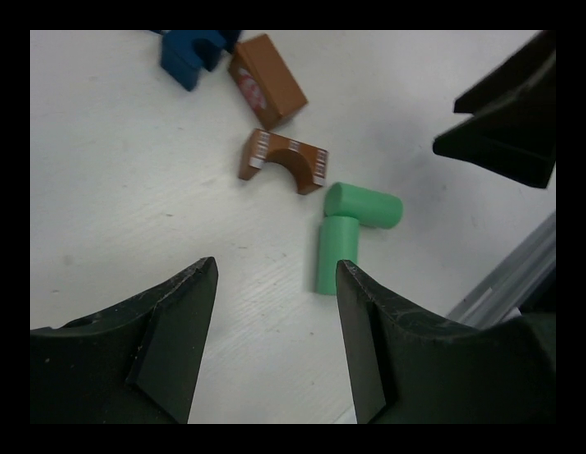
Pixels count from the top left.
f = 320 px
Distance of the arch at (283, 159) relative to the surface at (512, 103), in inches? 5.9 inches
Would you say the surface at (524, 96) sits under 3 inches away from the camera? No
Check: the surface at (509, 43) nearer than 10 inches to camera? No
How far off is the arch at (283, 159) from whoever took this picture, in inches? 9.9 inches
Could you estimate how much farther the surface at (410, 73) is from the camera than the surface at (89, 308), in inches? 5.3 inches
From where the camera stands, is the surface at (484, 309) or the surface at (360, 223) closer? The surface at (360, 223)
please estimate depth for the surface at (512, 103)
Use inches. 7.4 inches
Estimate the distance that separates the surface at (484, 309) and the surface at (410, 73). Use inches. 10.2 inches
